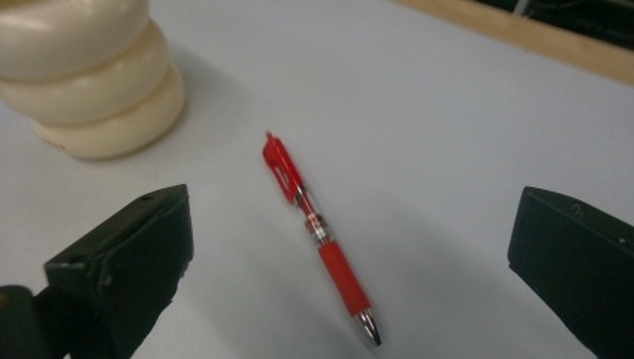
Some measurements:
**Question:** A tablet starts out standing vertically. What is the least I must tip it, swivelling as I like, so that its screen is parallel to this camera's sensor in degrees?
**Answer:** 54 degrees

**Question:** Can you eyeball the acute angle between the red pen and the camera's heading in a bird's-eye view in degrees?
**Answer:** 26 degrees

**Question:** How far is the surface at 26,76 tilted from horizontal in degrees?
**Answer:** 76 degrees

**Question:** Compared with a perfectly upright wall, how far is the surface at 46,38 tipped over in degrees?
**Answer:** 21 degrees

